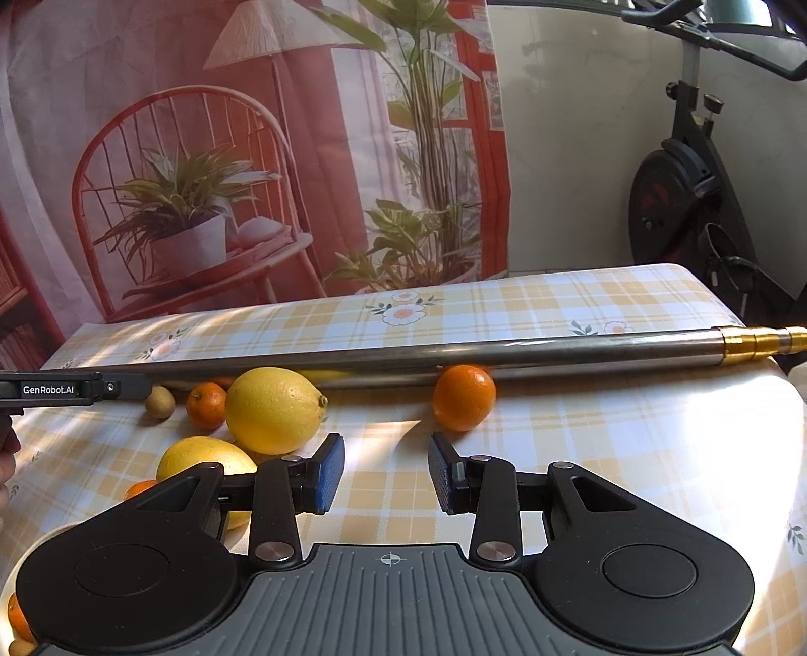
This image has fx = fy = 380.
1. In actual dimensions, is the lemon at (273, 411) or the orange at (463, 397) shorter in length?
the orange
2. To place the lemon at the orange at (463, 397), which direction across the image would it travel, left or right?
right
